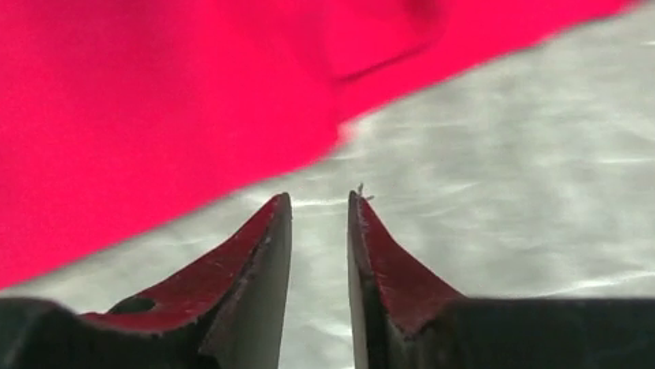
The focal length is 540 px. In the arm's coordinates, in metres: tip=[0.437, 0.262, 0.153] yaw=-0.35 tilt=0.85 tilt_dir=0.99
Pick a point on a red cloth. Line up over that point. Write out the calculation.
Red cloth: at (149, 8)
Where the gripper would land: (263, 164)
Error right in the picture ≈ -0.055 m
Error up in the picture ≈ 0.077 m
Picture right, in the arm's axes = (cos(yaw), sin(yaw)) = (cos(-0.35), sin(-0.35)) = (0.939, -0.343)
Picture up, in the arm's axes = (-sin(yaw), cos(yaw)) = (0.343, 0.939)
Move = error right * picture right + error up * picture up = -0.055 * (0.939, -0.343) + 0.077 * (0.343, 0.939) = (-0.025, 0.091) m
Goal = tip + move = (0.437, 0.262) + (-0.025, 0.091) = (0.412, 0.353) m
Length of the move = sqrt((-0.025)^2 + 0.091^2) = 0.094 m
Already lined up (within 0.02 m)? 0.094 >= 0.02, so no
